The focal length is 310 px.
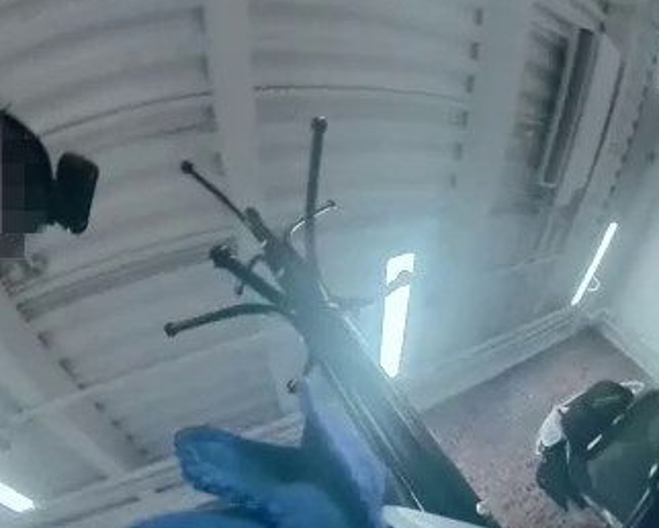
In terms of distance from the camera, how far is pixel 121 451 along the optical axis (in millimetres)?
2115

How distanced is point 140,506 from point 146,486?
350 mm

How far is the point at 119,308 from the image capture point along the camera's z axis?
73.17 inches

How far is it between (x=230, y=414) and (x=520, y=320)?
391.5 cm

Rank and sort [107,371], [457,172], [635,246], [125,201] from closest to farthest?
[125,201]
[107,371]
[457,172]
[635,246]

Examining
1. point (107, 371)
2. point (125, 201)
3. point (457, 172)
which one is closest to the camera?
point (125, 201)

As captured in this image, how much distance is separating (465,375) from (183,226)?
3362 mm

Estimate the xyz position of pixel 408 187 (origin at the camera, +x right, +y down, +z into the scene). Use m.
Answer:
(0.583, -0.597, 2.367)

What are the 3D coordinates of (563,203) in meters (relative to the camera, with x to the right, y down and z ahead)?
(2.324, -0.749, 2.727)

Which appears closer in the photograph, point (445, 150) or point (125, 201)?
point (125, 201)

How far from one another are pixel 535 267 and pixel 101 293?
430.1 centimetres

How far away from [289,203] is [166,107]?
896mm

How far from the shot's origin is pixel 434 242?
9.033 feet

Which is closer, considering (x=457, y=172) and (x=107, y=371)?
(x=107, y=371)

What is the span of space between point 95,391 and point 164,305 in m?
0.96

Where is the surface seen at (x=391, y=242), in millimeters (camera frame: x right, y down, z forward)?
(506, -186, 2561)

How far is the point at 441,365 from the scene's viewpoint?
3.08 metres

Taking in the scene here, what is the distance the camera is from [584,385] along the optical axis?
10.449 ft

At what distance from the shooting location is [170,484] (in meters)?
2.26

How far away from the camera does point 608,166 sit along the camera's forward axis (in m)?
3.31

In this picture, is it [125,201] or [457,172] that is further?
[457,172]

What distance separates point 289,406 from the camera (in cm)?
256.3

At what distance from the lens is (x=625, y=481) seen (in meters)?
0.63
